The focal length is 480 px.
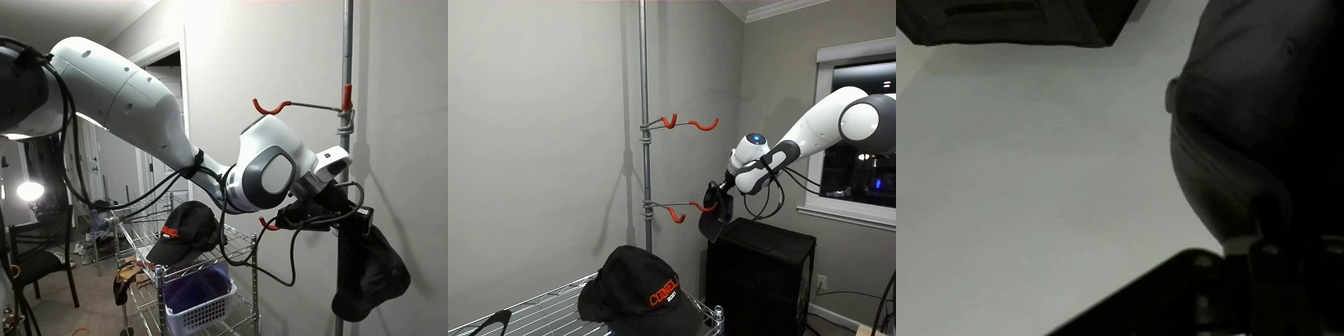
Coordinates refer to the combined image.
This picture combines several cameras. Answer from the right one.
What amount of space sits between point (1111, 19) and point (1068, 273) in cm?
43.4

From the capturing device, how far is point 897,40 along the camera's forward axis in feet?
4.020

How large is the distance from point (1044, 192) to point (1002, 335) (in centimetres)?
25.3

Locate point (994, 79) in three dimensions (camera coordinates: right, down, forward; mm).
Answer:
(-276, -198, 1138)

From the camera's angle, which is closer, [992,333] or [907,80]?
[992,333]

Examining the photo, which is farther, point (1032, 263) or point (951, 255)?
point (951, 255)

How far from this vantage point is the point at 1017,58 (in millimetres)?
1153

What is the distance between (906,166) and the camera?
1.072m

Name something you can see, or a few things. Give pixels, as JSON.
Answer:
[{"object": "cap", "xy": [1248, 69]}]

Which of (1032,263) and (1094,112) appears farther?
(1094,112)

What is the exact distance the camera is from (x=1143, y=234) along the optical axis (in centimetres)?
73.7

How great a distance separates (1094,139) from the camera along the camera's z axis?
2.967 ft

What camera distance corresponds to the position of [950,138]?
3.518 feet

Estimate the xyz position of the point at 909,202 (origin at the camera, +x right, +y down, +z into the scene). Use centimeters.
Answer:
(-40.3, 6.9, 100.1)

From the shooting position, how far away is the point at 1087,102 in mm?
972

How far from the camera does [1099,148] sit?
88.6 centimetres

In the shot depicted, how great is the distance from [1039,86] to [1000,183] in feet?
0.797

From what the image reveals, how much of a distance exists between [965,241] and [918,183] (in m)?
0.216
